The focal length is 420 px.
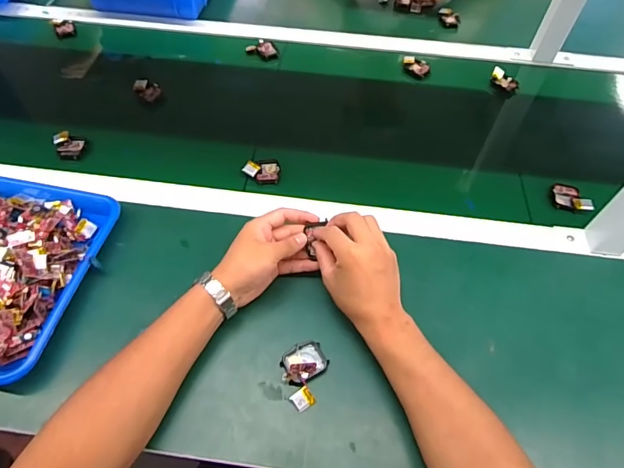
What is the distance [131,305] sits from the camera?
51.2 centimetres

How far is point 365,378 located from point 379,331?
0.064 m

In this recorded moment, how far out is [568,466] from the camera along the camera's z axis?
0.412m

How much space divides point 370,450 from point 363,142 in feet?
3.472

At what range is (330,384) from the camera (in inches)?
17.75

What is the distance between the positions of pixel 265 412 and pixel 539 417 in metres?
0.283

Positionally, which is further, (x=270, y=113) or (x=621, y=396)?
(x=270, y=113)

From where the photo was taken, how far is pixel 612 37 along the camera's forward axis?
2035 millimetres

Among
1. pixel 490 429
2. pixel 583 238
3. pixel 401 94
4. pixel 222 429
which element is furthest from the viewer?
pixel 401 94

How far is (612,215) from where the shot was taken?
0.520 metres

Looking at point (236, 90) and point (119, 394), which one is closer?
point (119, 394)

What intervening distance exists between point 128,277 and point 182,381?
0.159 m

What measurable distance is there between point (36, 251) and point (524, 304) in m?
0.574

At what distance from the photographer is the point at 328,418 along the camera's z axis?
0.434 meters

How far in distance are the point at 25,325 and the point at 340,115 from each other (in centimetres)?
107.8

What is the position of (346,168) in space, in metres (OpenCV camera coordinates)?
(0.115, -0.216, 1.399)

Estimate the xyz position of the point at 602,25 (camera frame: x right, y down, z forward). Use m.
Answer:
(1.399, -1.003, 2.035)

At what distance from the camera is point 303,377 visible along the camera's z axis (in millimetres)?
449

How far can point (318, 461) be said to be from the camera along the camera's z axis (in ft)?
1.357

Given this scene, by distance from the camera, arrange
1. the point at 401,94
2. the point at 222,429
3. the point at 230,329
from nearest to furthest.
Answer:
the point at 222,429
the point at 230,329
the point at 401,94

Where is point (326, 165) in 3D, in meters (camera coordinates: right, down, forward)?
(0.049, -0.230, 1.416)

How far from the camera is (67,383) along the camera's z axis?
0.468 m

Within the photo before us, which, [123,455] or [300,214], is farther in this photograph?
[300,214]
